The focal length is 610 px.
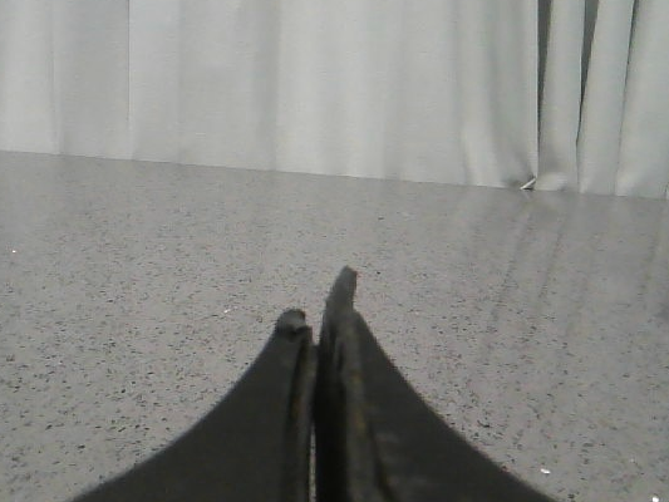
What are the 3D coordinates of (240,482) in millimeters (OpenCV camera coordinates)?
(-9, 23, 63)

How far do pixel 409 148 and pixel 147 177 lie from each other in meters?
0.327

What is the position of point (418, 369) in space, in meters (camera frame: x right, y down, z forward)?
(0.047, 0.066, 0.348)

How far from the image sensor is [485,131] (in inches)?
30.70

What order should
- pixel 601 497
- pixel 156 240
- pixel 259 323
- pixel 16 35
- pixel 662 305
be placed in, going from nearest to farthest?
pixel 601 497 < pixel 259 323 < pixel 662 305 < pixel 156 240 < pixel 16 35

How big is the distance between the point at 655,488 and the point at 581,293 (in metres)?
0.226

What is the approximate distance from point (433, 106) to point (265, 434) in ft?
2.412

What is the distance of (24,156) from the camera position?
0.759m

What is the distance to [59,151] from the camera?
2.534ft

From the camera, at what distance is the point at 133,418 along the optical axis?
0.934 ft

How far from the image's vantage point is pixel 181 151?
777 mm

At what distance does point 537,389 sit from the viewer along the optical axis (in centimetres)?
33.8

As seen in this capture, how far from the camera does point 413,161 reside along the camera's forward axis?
2.606 ft

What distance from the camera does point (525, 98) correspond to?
2.488ft

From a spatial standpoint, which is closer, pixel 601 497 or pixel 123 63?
pixel 601 497

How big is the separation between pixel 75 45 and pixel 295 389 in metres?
0.754

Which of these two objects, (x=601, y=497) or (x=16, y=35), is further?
(x=16, y=35)

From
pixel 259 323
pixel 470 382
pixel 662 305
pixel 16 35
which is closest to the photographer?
pixel 470 382

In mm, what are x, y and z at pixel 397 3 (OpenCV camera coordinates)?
(75, -296, 723)

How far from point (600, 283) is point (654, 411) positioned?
190mm

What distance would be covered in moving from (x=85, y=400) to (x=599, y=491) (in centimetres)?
23.0

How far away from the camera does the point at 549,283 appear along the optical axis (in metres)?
0.491

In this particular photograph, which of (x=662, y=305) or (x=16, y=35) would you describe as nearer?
(x=662, y=305)
